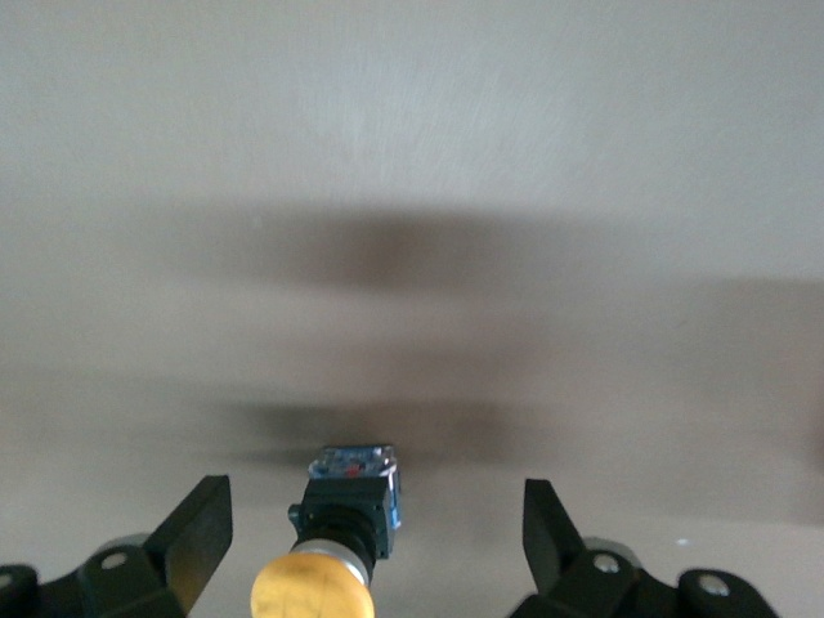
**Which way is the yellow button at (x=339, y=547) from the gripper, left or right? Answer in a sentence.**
Horizontally, the yellow button at (x=339, y=547) is offset from the gripper to the left.

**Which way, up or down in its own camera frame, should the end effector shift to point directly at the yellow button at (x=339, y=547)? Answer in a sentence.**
In this camera frame, the fingers aim at the yellow button at (x=339, y=547) once they move down.

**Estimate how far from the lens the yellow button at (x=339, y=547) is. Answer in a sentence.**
Relative to the camera, the yellow button at (x=339, y=547) sits at a depth of 16 centimeters.

